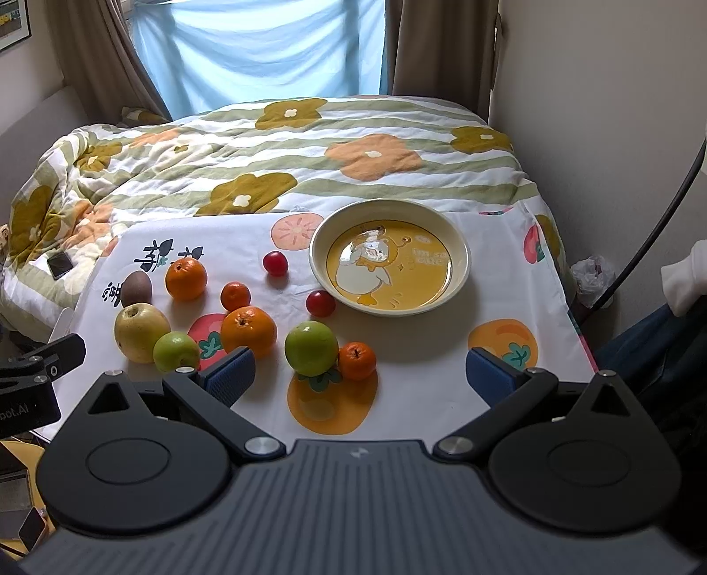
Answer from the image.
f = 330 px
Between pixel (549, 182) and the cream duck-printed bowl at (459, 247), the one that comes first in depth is the cream duck-printed bowl at (459, 247).
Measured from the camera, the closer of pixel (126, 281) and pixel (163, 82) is pixel (126, 281).
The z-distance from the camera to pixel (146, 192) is 92 centimetres.
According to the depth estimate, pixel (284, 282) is 41 centimetres from the camera.
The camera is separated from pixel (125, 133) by 114 centimetres.
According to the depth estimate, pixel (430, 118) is 114 centimetres from the camera.
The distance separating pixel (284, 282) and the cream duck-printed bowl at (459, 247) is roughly 23 centimetres.
